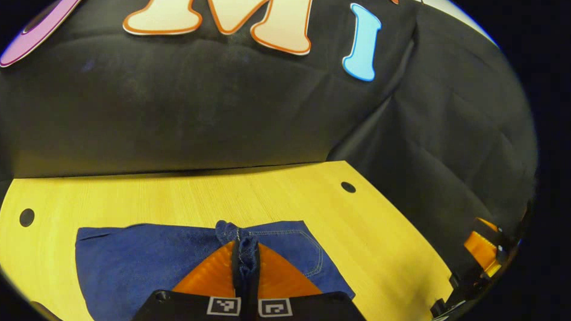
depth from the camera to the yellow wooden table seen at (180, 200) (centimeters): 33.4
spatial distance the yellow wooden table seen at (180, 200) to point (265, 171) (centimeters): 24.8
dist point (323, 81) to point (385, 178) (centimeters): 52.6
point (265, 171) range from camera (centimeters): 51.9
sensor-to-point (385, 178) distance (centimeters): 72.1
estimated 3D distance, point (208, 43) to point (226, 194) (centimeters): 34.0
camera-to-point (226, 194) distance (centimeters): 39.8
